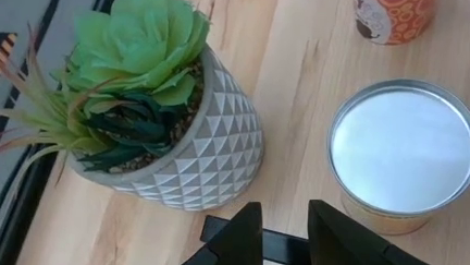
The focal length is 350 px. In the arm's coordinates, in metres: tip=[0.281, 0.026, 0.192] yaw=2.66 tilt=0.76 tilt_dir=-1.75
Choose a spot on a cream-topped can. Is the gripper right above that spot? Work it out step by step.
Cream-topped can: pixel (403, 152)
Where the gripper would land: (331, 264)
Gap right in the image: about 0.047 m
Gap up in the image: about 0.040 m
Image right, in the arm's axes = (cos(yaw), sin(yaw)) = (cos(2.66), sin(2.66)) = (-0.886, 0.463)
Image up, in the arm's axes = (-sin(yaw), cos(yaw)) = (-0.463, -0.886)
Move = gap right * image right + gap up * image up = 0.047 * (-0.886, 0.463) + 0.040 * (-0.463, -0.886) = (-0.060, -0.014) m
Target = tip + move = (0.281, 0.026) + (-0.060, -0.014) = (0.221, 0.012) m
Distance to move = sqrt((-0.060)^2 + (-0.014)^2) = 0.062 m
Lined up (within 0.02 m)? 0.062 >= 0.02, so no
